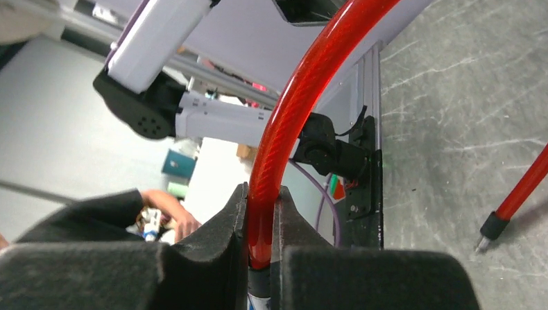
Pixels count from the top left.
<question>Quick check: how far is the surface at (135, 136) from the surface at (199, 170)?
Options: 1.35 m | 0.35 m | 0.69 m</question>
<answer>0.69 m</answer>
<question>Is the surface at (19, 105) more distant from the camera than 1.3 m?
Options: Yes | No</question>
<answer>Yes</answer>
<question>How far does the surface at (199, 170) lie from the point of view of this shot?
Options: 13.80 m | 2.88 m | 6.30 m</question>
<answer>2.88 m</answer>
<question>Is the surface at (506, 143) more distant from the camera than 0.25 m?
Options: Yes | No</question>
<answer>Yes</answer>
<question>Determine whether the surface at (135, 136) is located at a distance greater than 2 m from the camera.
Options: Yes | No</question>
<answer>Yes</answer>
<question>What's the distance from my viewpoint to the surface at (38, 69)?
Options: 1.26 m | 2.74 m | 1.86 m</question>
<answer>2.74 m</answer>
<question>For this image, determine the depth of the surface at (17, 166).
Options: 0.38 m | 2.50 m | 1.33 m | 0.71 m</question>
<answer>2.50 m</answer>
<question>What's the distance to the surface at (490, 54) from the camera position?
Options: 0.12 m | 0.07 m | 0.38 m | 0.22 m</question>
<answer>0.38 m</answer>
